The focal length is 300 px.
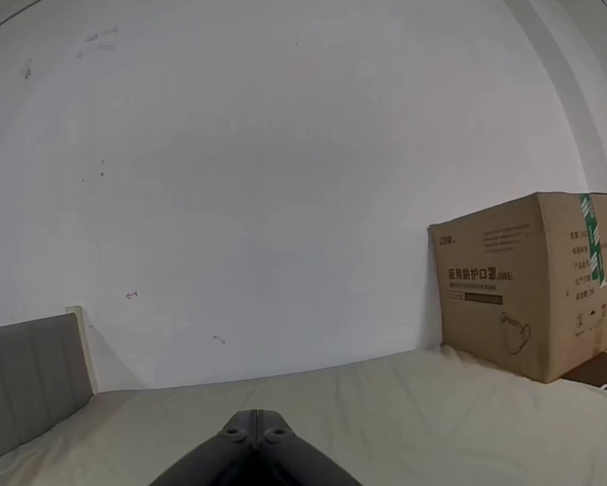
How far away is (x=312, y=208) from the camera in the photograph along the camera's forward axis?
1.189 metres

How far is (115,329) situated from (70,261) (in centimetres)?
36.8

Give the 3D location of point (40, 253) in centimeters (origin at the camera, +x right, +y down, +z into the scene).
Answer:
(-117.6, 0.7, 101.5)

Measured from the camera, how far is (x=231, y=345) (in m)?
1.086

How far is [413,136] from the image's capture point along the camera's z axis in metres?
1.284

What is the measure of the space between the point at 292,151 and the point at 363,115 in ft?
1.219

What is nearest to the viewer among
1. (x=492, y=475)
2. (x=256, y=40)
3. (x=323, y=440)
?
(x=492, y=475)

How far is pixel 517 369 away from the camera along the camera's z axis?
719 millimetres

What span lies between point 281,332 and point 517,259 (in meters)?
0.853

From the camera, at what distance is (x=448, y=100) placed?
133.4 cm

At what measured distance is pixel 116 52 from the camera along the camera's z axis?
1.172 metres

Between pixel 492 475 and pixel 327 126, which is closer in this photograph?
pixel 492 475

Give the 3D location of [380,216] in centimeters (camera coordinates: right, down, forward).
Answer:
(31.4, -11.2, 122.1)

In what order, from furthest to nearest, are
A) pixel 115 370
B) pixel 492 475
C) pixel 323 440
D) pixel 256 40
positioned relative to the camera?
1. pixel 256 40
2. pixel 115 370
3. pixel 323 440
4. pixel 492 475

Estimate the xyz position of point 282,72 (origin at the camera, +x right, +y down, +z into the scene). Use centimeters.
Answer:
(-6.8, -77.6, 124.9)

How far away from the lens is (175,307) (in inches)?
42.37

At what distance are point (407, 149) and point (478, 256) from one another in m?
0.578

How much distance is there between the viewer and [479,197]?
4.250 feet

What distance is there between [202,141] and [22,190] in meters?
0.960

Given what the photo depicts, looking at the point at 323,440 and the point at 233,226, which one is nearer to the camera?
the point at 323,440

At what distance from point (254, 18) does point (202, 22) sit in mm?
261

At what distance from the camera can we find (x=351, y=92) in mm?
1274

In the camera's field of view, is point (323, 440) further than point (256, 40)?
No
